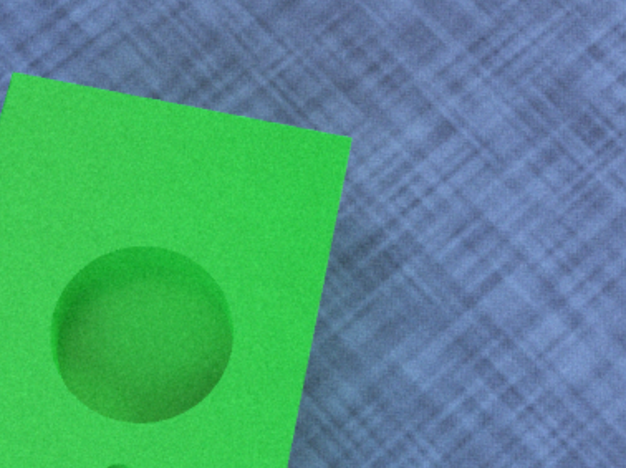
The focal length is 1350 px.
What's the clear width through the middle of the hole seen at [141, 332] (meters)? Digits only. 0.043
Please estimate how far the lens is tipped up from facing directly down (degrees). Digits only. 20
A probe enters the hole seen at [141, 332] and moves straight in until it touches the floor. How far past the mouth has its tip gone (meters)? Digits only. 0.015
